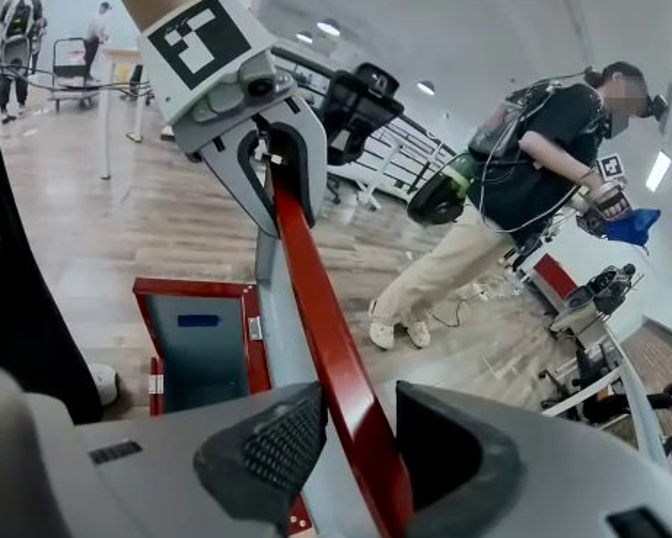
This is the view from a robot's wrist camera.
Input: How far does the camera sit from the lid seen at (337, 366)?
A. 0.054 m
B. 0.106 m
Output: B
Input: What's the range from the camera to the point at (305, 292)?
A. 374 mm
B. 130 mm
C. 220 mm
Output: B
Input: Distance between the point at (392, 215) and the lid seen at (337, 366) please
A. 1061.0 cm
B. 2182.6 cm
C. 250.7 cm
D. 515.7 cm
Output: C
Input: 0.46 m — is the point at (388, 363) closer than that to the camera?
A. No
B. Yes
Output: A
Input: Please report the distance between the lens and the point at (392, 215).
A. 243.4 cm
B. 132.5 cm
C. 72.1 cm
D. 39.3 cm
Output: A
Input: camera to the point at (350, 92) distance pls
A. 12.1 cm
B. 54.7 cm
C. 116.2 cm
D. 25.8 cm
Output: C
